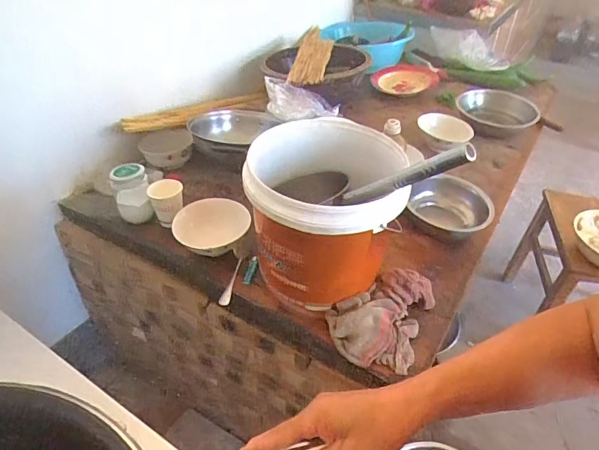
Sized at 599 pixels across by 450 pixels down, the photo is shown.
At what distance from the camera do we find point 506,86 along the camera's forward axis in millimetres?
1401

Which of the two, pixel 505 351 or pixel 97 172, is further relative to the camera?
pixel 97 172

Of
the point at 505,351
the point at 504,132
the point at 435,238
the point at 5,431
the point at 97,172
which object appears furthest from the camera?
the point at 504,132

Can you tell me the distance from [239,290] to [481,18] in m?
1.250

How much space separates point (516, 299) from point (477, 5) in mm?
1043

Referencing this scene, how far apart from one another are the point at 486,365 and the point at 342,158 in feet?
1.710

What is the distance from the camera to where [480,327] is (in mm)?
1637

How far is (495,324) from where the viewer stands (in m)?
1.650

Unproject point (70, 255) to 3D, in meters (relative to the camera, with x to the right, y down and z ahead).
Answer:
(-0.608, 0.080, 1.176)

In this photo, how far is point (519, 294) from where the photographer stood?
164.1cm

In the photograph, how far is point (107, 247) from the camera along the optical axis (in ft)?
3.533

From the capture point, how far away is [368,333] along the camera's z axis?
738mm

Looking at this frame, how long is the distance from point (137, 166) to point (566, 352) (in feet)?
2.808

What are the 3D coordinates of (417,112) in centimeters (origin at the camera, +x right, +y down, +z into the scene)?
(37.6, -35.8, 141.7)

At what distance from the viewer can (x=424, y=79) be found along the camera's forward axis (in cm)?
146.6

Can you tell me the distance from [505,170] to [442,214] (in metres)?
0.287

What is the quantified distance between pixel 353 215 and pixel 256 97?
2.835ft

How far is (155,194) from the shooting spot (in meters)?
0.956

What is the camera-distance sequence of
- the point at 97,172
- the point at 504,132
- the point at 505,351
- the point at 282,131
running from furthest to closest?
the point at 504,132 > the point at 97,172 > the point at 282,131 > the point at 505,351

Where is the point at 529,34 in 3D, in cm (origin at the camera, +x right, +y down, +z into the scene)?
(120.3, -99.6, 231.9)

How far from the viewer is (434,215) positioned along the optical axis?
1.005 m

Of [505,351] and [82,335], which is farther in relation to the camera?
[82,335]
